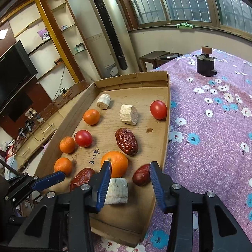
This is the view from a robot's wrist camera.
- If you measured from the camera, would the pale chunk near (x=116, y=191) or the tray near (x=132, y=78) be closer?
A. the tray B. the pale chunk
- B.
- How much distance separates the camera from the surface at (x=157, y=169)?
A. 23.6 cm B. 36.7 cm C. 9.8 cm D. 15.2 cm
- C.
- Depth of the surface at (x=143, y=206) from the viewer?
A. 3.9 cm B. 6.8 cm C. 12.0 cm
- C.
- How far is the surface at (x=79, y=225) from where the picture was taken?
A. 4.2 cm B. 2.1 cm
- A.
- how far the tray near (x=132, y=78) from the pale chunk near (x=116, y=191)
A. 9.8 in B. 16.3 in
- A.
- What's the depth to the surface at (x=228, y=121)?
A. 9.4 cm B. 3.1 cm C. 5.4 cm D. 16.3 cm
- D.
